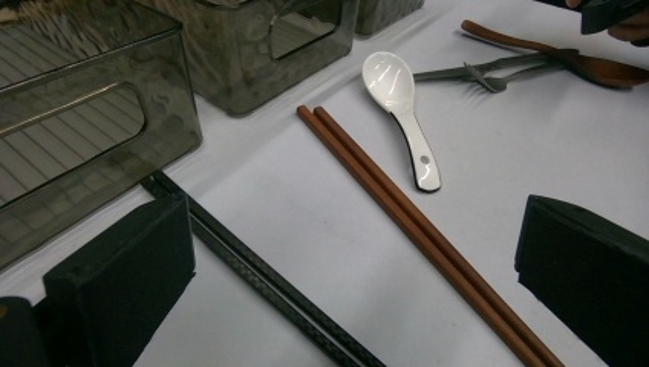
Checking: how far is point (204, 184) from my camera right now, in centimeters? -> about 19.8 cm
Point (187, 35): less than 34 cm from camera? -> yep
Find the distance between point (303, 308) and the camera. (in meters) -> about 0.153 m
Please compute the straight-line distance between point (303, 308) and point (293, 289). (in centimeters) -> about 1.0 cm
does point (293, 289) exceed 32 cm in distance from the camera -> nope
